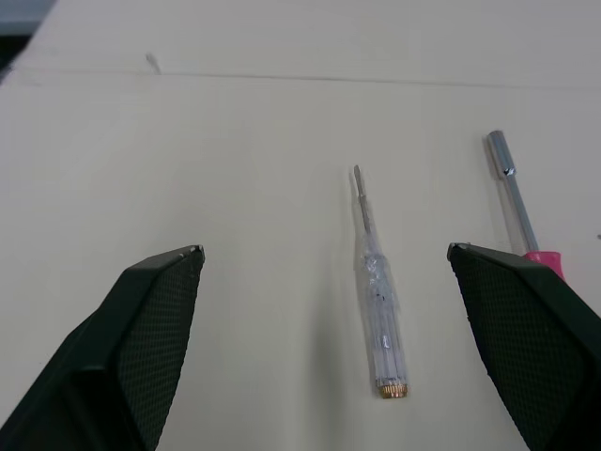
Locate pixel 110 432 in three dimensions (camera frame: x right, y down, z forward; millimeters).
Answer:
(-31, 34, 60)

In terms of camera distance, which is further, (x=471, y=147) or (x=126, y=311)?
(x=471, y=147)

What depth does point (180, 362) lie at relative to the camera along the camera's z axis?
3.33 inches

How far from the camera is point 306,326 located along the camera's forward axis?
0.189 meters

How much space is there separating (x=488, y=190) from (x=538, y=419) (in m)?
0.181

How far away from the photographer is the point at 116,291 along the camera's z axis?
0.222 ft

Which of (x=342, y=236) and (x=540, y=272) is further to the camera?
(x=342, y=236)

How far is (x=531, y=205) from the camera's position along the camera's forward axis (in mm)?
215

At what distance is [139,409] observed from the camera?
0.063 metres

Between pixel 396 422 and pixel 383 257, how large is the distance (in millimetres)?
81

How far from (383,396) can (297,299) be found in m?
0.062

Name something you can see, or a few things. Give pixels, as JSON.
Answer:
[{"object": "clear tester screwdriver", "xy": [376, 292]}]

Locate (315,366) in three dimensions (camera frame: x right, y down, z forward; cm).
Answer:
(0.8, 6.7, 17.9)

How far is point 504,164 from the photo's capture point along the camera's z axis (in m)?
0.227

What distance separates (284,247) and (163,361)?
140mm

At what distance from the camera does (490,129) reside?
24.6 centimetres

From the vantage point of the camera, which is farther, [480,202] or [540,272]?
[480,202]

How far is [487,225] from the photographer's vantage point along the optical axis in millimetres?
210
